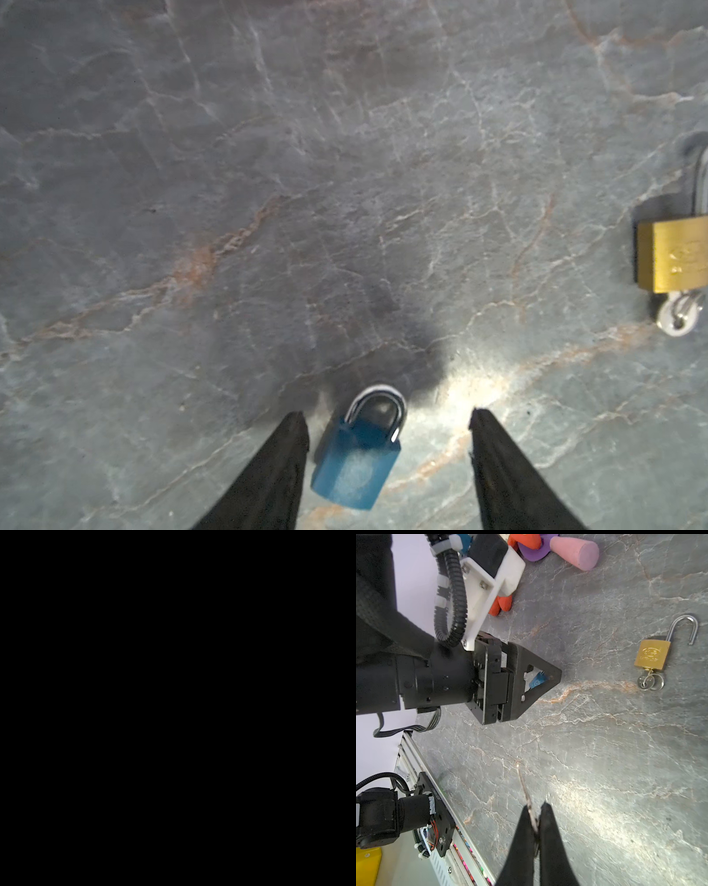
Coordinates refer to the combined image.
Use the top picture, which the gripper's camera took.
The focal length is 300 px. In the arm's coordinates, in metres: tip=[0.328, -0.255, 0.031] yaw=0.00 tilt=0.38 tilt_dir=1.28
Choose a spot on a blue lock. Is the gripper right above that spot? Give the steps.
Blue lock: pixel (354, 463)
Spot straight below the gripper: (376, 402)
Gap right in the picture ≈ -0.009 m
Gap up in the picture ≈ -0.016 m
Picture right, in the arm's axes = (cos(yaw), sin(yaw)) = (cos(0.00), sin(0.00)) = (1.000, 0.000)
Picture up, in the arm's axes = (-sin(yaw), cos(yaw)) = (0.000, 1.000)
Move = gap right × picture right + gap up × picture up = -0.009 × (1.000, 0.000) + (-0.016) × (0.000, 1.000) = (-0.009, -0.016) m
Goal = tip + move = (0.328, -0.255) + (-0.009, -0.016) = (0.319, -0.271) m
Distance to move = √((-0.009)² + (-0.016)²) = 0.018 m
Lined up (within 0.02 m)? 0.018 < 0.02, so yes
